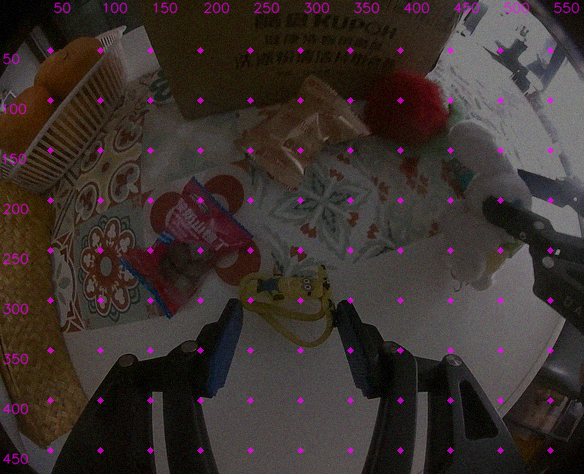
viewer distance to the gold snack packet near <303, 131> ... 13.5 cm
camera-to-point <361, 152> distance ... 17.1 cm
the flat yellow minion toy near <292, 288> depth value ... 11.2 cm
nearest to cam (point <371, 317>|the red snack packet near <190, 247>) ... the red snack packet near <190, 247>
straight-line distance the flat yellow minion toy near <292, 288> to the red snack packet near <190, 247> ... 6.6 cm
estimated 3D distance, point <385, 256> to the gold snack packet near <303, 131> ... 10.7 cm
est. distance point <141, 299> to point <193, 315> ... 4.6 cm
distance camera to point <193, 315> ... 14.2 cm
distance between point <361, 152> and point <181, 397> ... 19.7 cm
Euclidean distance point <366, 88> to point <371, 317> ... 20.3 cm
